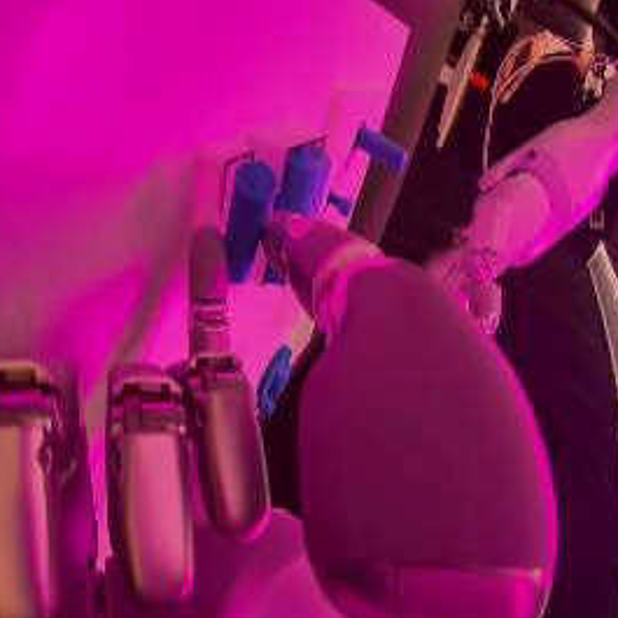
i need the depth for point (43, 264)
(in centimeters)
~7.0 cm
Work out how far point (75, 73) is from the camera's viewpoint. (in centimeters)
~5.7 cm
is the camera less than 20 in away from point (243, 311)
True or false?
true
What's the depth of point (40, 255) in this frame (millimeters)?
~68 mm
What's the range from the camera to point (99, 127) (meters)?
~0.071 m
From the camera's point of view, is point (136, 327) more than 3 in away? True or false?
true
